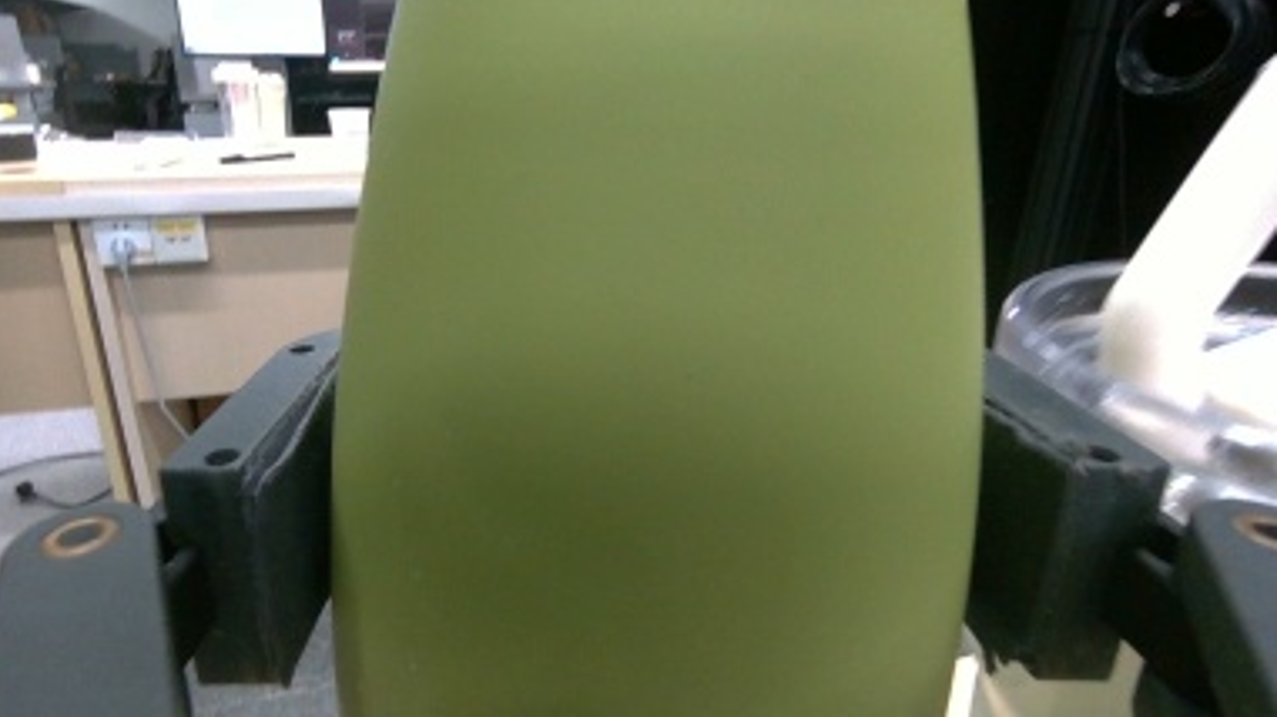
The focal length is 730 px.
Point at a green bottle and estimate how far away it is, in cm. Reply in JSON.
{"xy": [658, 427], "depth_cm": 6.1}
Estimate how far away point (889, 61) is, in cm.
6.1
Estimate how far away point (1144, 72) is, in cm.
107.5
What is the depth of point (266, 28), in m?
3.519
